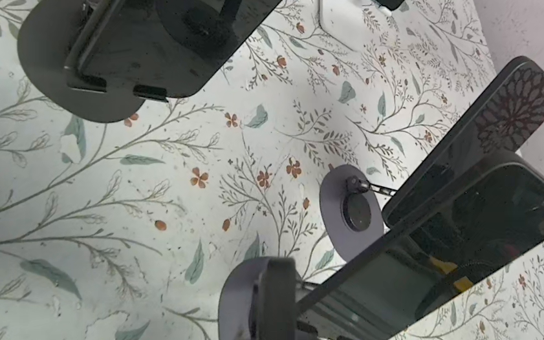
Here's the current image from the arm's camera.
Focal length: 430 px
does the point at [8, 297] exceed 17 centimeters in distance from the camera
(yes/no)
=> Yes.
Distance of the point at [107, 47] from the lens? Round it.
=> ~21 centimeters.
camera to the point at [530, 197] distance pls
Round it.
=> ~20 centimeters.
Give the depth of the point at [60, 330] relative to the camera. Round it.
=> ~23 centimeters.
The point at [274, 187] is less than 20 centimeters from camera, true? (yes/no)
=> No.
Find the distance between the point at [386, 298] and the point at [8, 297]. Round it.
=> ~19 centimeters.
